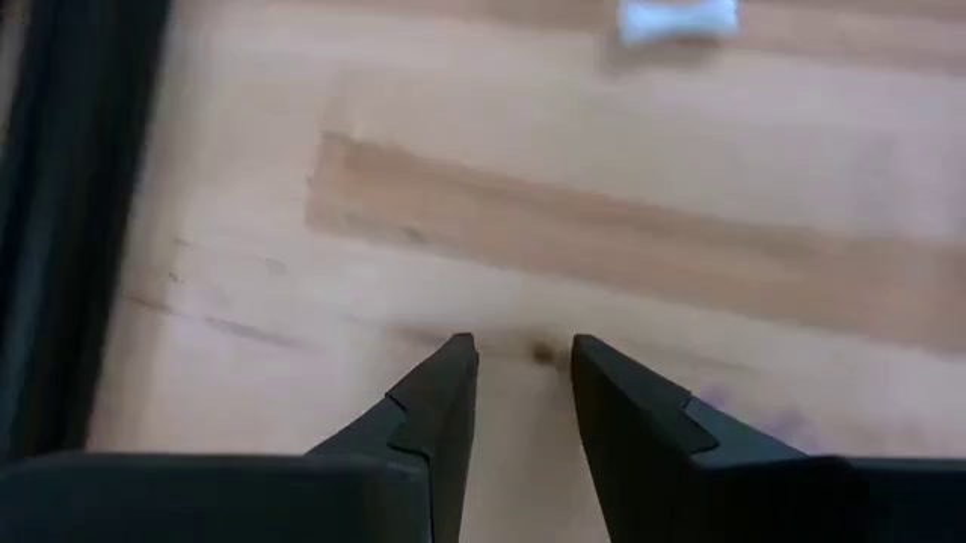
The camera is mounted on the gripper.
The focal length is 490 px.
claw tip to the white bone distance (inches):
3.2
